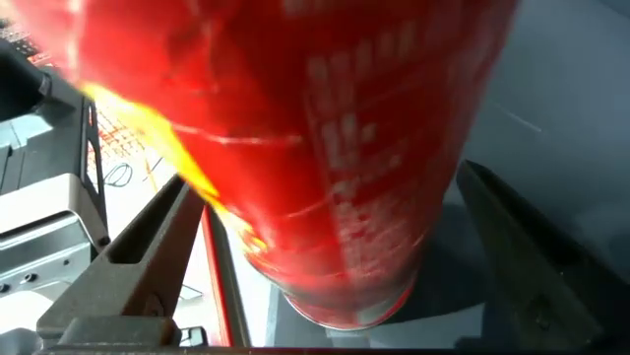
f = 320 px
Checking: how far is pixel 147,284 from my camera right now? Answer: 7.4 cm.
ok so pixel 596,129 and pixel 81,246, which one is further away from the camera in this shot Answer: Pixel 81,246.
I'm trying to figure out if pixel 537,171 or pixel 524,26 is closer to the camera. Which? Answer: Pixel 537,171.
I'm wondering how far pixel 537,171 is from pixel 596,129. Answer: 4.9 cm.
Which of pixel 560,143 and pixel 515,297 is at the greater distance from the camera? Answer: Pixel 560,143.
